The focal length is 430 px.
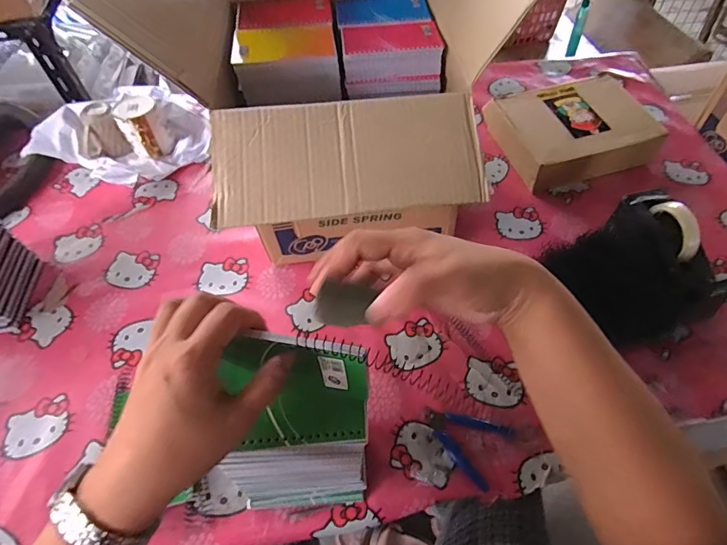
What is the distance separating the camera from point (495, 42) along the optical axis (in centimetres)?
46.9

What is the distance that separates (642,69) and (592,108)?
32.6cm

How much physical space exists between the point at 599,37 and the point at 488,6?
1436 mm

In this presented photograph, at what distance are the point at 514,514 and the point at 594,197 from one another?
21.41 inches

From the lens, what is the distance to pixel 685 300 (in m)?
0.556

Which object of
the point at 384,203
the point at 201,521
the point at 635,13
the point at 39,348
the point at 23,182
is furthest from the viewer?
the point at 635,13

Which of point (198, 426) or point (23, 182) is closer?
point (198, 426)

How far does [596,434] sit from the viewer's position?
0.917 feet

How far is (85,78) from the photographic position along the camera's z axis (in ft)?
3.830

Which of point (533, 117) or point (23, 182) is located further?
point (23, 182)

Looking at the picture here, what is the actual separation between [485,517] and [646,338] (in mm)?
336

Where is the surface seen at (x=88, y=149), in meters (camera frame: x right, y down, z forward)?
(-0.523, -0.237, 0.890)

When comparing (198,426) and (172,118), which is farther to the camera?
(172,118)

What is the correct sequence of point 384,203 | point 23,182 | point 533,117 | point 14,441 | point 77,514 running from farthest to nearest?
1. point 23,182
2. point 533,117
3. point 14,441
4. point 384,203
5. point 77,514

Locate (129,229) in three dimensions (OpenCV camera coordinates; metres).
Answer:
(-0.409, -0.076, 0.812)

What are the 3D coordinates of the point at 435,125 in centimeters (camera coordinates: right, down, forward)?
(8.2, -16.5, 48.2)

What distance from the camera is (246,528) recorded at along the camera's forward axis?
0.524m

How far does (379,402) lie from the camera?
0.587m

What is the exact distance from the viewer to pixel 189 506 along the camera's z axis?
1.756 ft

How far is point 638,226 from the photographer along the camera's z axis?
638 mm

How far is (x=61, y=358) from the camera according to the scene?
67.3 centimetres

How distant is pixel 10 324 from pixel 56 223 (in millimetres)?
202

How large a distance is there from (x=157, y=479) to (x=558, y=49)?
1971 millimetres
